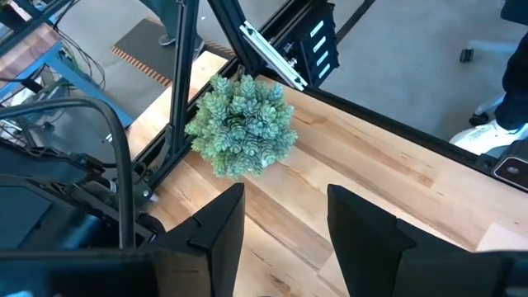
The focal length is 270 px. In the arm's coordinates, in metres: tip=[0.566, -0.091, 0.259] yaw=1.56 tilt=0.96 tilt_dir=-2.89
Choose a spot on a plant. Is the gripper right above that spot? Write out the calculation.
Plant: pixel (244, 124)
Going straight down, the gripper lands at: (351, 276)
Offset right in the image ≈ -0.088 m
Offset up in the image ≈ 0.158 m
Image right, in the arm's axes = (cos(yaw), sin(yaw)) = (cos(1.56), sin(1.56)) = (0.011, 1.000)
Image up, in the arm's axes = (-sin(yaw), cos(yaw)) = (-1.000, 0.011)
Move = offset right × image right + offset up × image up = -0.088 × (0.011, 1.000) + 0.158 × (-1.000, 0.011) = (-0.159, -0.086) m
Target = tip + move = (0.566, -0.091) + (-0.159, -0.086) = (0.407, -0.177) m
Length of the move = √((-0.159)² + (-0.086)²) = 0.181 m
Lined up (within 0.02 m)? 0.181 ≥ 0.02, so no
